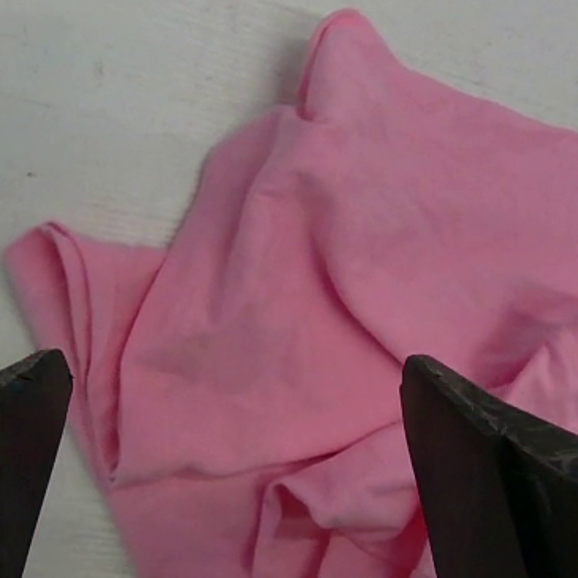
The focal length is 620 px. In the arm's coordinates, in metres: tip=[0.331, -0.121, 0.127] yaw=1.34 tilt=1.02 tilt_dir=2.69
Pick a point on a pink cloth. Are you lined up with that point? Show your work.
Pink cloth: at (395, 217)
Where the gripper would land if it went straight down: (155, 365)
Gap right in the picture: about 0.110 m
Gap up in the picture: about 0.068 m
Picture right, in the arm's axes = (cos(yaw), sin(yaw)) = (cos(1.34), sin(1.34)) = (0.229, 0.973)
Picture up, in the arm's axes = (-sin(yaw), cos(yaw)) = (-0.973, 0.229)
Move = gap right * picture right + gap up * picture up = 0.110 * (0.229, 0.973) + 0.068 * (-0.973, 0.229) = (-0.041, 0.123) m
Target = tip + move = (0.331, -0.121) + (-0.041, 0.123) = (0.290, 0.002) m
Length of the move = sqrt((-0.041)^2 + 0.123^2) = 0.130 m
Lined up (within 0.02 m)? 0.130 >= 0.02, so no
